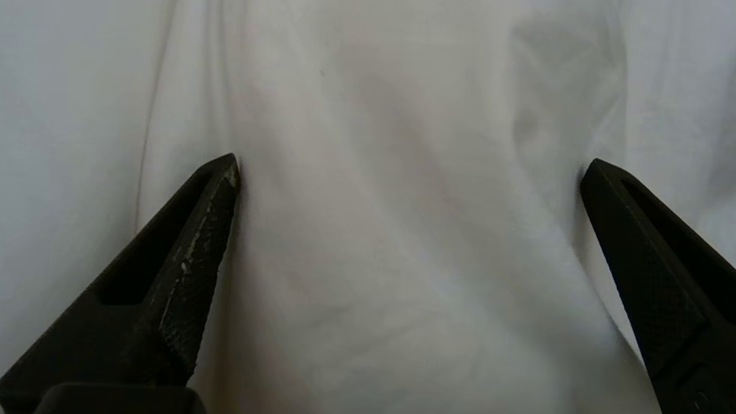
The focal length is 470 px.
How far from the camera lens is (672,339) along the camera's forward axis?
9.0 centimetres

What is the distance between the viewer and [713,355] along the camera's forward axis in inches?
3.15

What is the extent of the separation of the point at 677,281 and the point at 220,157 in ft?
0.355

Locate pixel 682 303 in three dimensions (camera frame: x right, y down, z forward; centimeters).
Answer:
(6.1, 1.9, 8.8)

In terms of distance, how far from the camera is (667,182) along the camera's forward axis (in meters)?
0.148

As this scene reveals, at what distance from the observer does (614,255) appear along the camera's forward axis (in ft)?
0.373

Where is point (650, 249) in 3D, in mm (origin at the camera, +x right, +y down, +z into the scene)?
(62, 9, 100)

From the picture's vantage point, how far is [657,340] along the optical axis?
3.70 inches

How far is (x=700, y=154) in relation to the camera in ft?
0.490

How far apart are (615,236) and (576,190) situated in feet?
0.084

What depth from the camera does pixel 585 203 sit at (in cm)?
13.2

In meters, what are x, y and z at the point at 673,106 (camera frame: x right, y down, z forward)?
(0.099, -0.033, 0.147)

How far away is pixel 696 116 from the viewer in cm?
14.7

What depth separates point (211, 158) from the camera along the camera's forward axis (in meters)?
0.123
